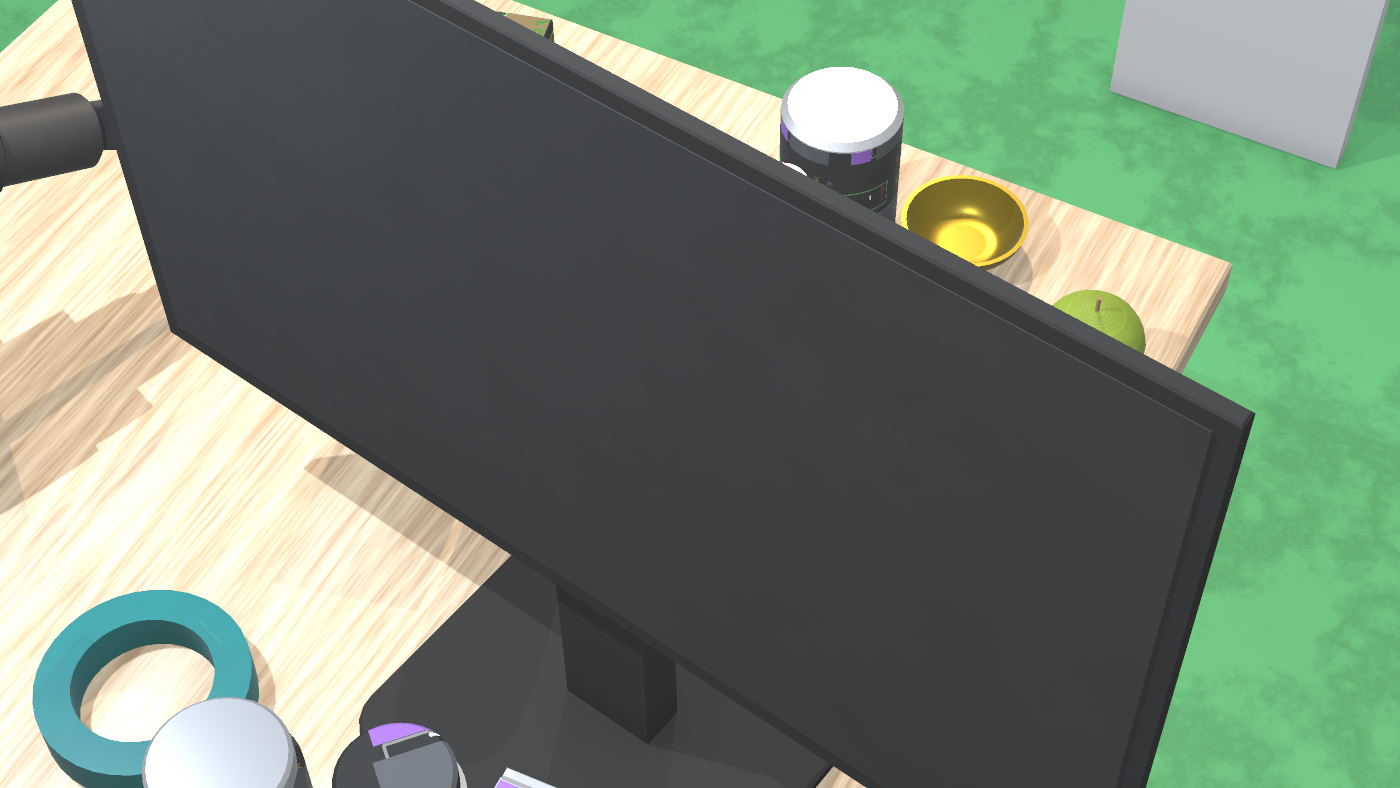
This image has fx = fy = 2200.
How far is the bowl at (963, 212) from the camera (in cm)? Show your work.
True size: about 7.5 cm
Edge pixels: (918, 188), (1022, 243)
Size in pixels = sqrt((1022 - 918)^2 + (243 - 188)^2) = 118 px
Depth = focal length * true size / size in pixels = 2200 * 7.5 / 118 = 139.8 cm
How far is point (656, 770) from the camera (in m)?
1.146
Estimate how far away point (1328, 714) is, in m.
2.203
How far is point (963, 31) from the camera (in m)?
2.855
